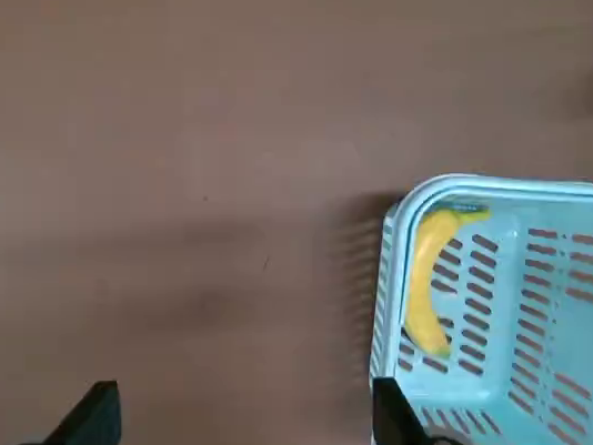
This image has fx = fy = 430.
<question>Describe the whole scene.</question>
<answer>A light blue basket with slotted sides stands on a plain brown surface at the right of the view, partly cut off by the edge of the photo. A yellow banana lies inside it along its left side. Two dark gripper fingers show at the bottom, and the rest of the surface is mostly empty.</answer>
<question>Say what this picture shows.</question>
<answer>A light blue plastic basket with a yellow banana inside sits on a brown surface, with dark gripper fingers at the bottom edge.</answer>
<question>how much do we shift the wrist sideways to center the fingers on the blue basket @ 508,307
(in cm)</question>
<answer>right by 27.4 centimeters</answer>
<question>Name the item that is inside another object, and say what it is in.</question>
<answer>The banana is in the light blue basket.</answer>
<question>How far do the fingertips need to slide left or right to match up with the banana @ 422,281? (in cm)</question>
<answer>right by 16.7 centimeters</answer>
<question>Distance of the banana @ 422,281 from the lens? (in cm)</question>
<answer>about 46.0 centimeters</answer>
